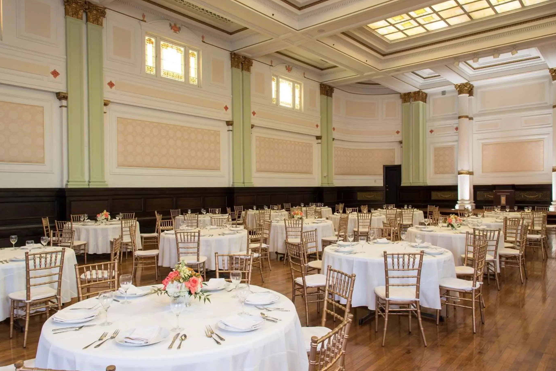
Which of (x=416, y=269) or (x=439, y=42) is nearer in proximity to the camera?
(x=416, y=269)

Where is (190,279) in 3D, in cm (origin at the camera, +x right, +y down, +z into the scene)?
(-57, 62, 258)

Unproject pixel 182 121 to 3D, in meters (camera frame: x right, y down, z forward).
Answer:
(-2.95, -1.96, 12.09)

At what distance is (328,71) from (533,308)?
13084 mm

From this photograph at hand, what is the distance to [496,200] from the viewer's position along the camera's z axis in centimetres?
1611

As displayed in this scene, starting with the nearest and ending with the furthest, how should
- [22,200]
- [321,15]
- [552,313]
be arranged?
[552,313], [22,200], [321,15]

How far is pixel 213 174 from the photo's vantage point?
42.7 feet

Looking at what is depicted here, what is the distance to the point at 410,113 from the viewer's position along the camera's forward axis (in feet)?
60.3

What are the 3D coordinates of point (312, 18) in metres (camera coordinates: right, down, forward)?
(0.96, -4.62, 10.88)

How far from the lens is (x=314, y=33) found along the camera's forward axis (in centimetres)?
1134

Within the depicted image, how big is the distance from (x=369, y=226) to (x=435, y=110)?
11.6m

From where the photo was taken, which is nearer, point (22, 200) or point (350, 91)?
point (22, 200)

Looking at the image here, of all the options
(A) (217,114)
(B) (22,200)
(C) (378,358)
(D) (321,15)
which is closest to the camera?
(C) (378,358)

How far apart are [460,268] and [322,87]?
506 inches

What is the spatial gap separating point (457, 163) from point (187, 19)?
1296 centimetres

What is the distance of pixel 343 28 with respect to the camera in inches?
428

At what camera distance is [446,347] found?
401 cm

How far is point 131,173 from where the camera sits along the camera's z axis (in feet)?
35.8

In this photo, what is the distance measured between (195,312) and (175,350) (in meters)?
0.62

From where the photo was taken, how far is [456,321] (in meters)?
4.74

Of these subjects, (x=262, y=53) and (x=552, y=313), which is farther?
(x=262, y=53)

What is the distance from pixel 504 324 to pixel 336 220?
272 inches

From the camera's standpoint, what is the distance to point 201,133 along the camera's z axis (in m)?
12.6
